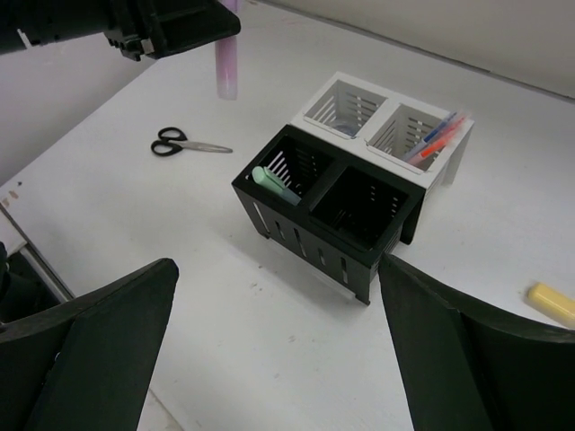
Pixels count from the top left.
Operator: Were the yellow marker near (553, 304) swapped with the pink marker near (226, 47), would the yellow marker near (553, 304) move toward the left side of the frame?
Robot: yes
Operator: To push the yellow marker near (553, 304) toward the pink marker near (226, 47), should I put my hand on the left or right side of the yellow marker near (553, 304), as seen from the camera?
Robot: right
